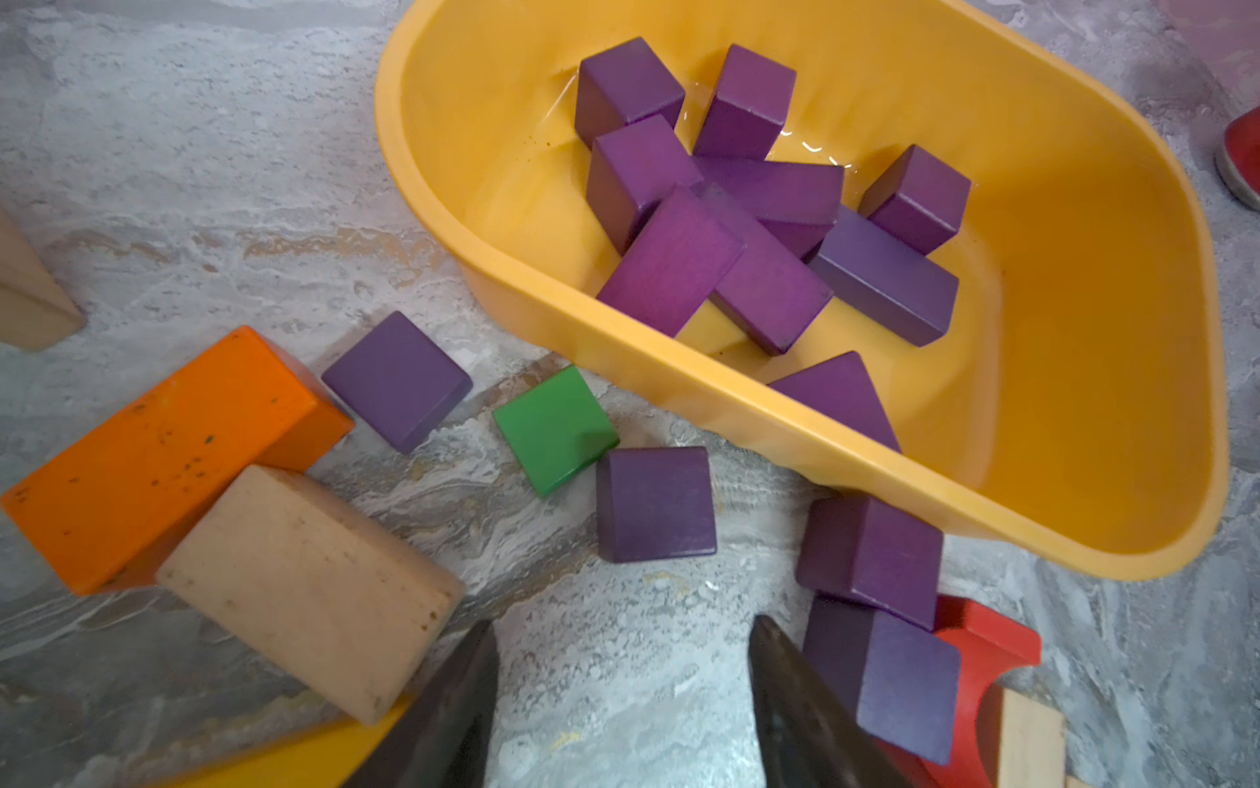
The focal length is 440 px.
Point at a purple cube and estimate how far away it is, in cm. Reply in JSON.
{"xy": [396, 379], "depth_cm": 13.4}
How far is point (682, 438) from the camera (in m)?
0.161
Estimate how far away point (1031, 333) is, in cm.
18.5
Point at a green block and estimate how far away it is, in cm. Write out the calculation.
Position in the image: (558, 428)
Edges: (516, 456), (599, 406)
Size in the image = √((599 - 516)² + (456 - 406)²) = 97 px
Actual size ≈ 3.0 cm
Distance = focal length × actual size / size in the image = 440 × 3.0 / 97 = 13.6 cm
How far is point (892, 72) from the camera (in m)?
0.173
